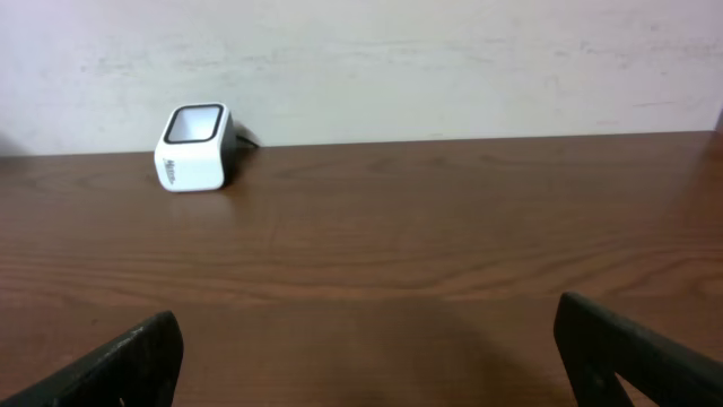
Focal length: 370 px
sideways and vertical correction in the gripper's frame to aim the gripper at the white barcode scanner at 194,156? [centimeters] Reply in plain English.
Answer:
The alignment correction needed for the white barcode scanner at 194,156 in the tool frame is 21.3 centimetres to the left and 7.1 centimetres down.
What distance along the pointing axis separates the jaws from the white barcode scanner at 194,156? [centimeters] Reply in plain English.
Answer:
To be level with the white barcode scanner at 194,156, the gripper must still advance 37.8 centimetres.
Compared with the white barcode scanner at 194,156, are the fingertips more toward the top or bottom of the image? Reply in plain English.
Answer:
The fingertips are nearer the bottom of the image than the white barcode scanner at 194,156.
